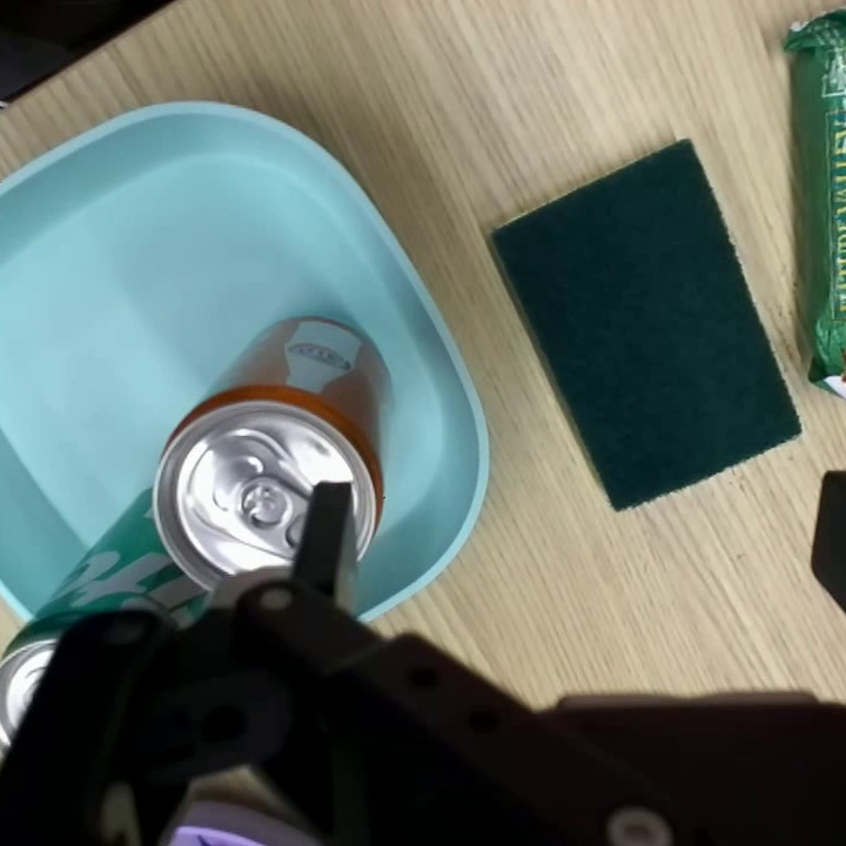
Q1. If the items were listed from top to bottom as they appear in the image, would the dark green scouring sponge come after the green can @ (127, 577)?
A1. no

Q2. If a banner gradually covered the image from the bottom up, which of the orange can @ (279, 436) or the green can @ (127, 577) would be hidden first?
A2. the green can

Q3. Which way, right or left, should the robot turn its wrist to bring the orange can @ (279, 436) to the middle of the picture?
A3. left

Q4. Which way, left or right, should the view swing so the shot moves off the dark green scouring sponge and onto the orange can @ (279, 436)?
A4. left

Q5. In a left-right flipped copy of this picture, which side would the dark green scouring sponge be on relative to the green can @ (127, 577), right or left?
A5. left

